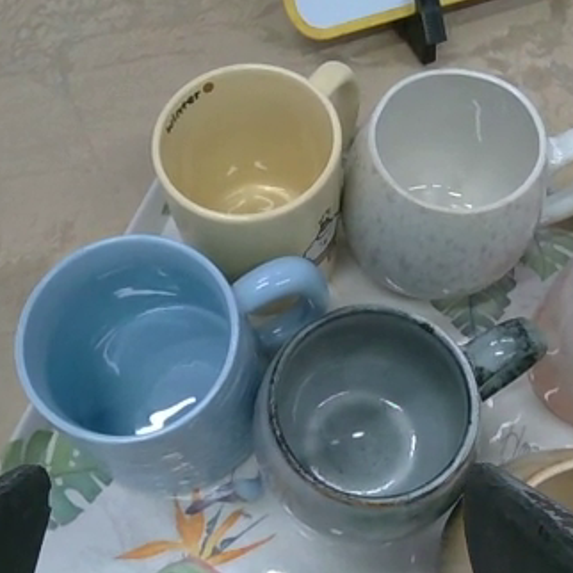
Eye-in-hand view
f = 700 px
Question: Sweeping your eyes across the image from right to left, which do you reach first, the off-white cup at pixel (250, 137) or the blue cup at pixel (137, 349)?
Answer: the off-white cup

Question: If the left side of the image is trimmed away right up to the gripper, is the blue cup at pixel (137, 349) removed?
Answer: yes

